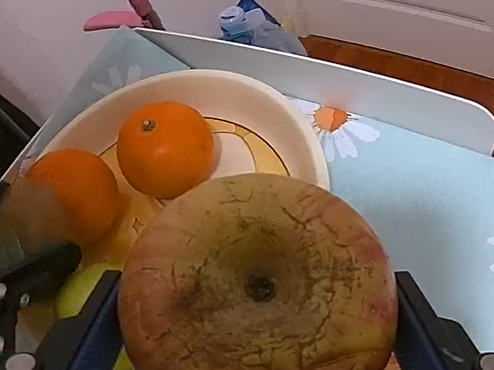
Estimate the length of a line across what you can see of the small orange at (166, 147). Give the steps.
Actual size: about 5.6 cm
Opposite edges: (121, 170), (209, 126)
Apparent size = sqrt((209 - 121)^2 + (170 - 126)^2) = 98 px
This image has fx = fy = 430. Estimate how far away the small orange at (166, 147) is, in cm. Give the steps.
Depth = focal length * actual size / apparent size = 430 * 5.6 / 98 = 24.6 cm
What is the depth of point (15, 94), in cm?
68.5
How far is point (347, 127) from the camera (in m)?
0.253
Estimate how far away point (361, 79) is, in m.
0.232
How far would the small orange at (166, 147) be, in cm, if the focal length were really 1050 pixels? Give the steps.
Depth = focal length * actual size / apparent size = 1050 * 5.6 / 98 = 60.0 cm
